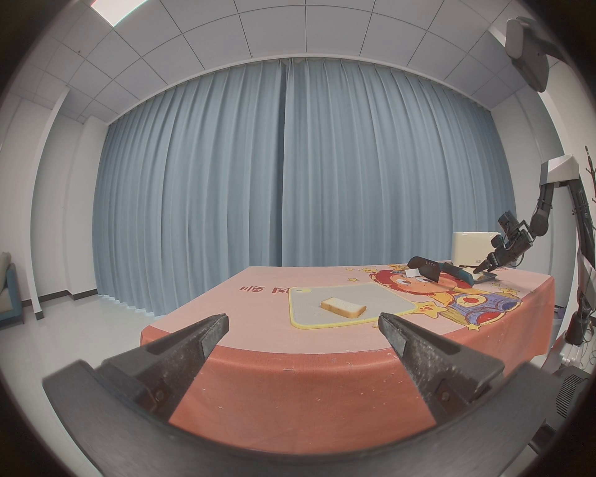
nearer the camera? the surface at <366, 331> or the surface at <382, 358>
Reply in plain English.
Of the surface at <366, 331> and the surface at <382, 358>, the camera is closer to the surface at <382, 358>.

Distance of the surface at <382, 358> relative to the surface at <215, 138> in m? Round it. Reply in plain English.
The distance from the surface at <215, 138> to the surface at <382, 358> is 1.8 meters.

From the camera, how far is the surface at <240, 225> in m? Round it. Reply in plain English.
From where the picture was taken, the surface at <240, 225> is about 1.3 meters away.

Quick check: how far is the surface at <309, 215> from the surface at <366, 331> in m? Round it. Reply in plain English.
As the crow flies, the surface at <309, 215> to the surface at <366, 331> is 1.1 meters.

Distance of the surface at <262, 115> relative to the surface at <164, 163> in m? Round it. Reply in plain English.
In the real scene, the surface at <164, 163> and the surface at <262, 115> are separated by 1.1 meters, point to point.

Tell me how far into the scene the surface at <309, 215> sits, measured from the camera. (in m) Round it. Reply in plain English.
The camera depth at the surface at <309, 215> is 1.2 meters.

